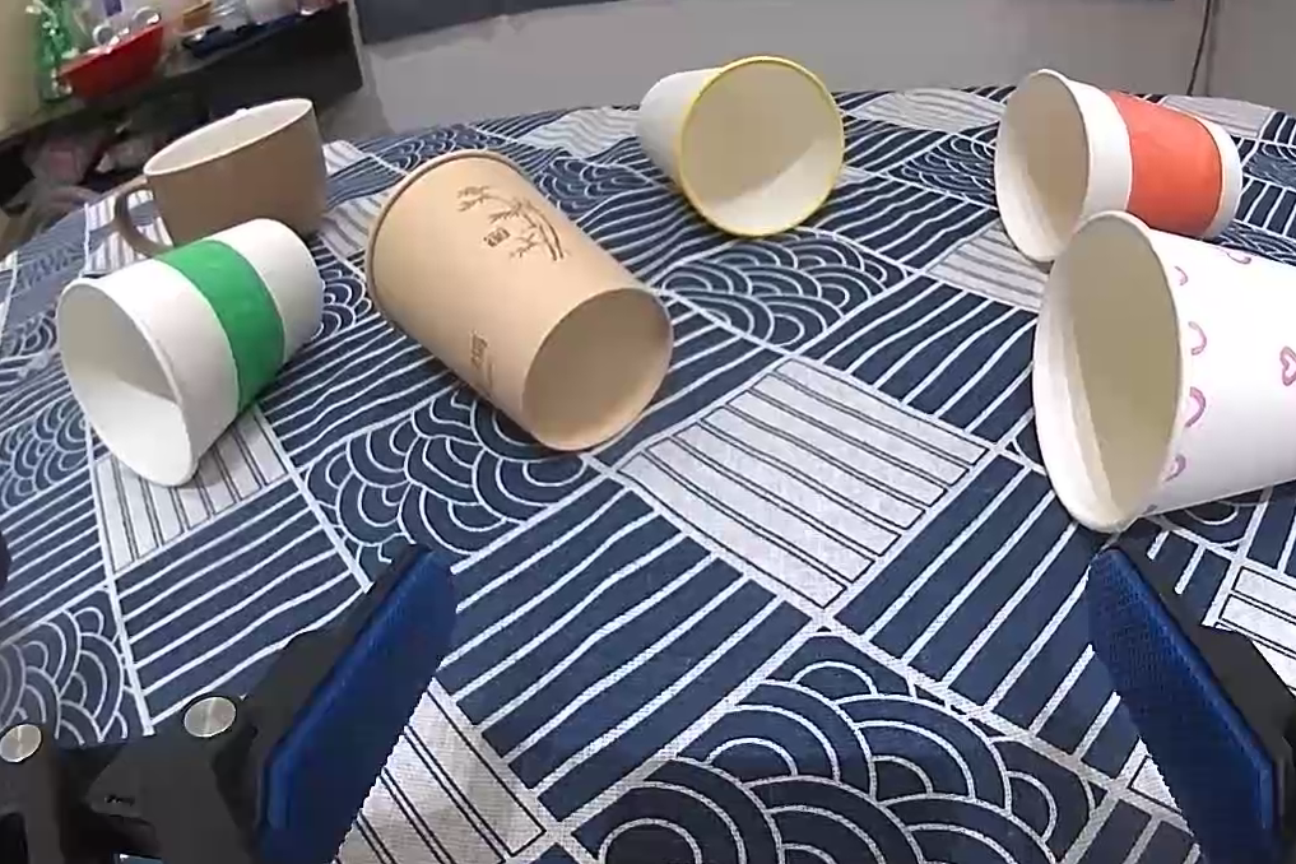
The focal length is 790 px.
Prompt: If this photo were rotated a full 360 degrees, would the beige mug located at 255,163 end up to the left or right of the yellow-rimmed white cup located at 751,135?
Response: left

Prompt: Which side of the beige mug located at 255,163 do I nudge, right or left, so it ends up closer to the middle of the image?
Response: left

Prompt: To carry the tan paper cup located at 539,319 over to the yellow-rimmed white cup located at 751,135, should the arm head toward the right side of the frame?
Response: yes

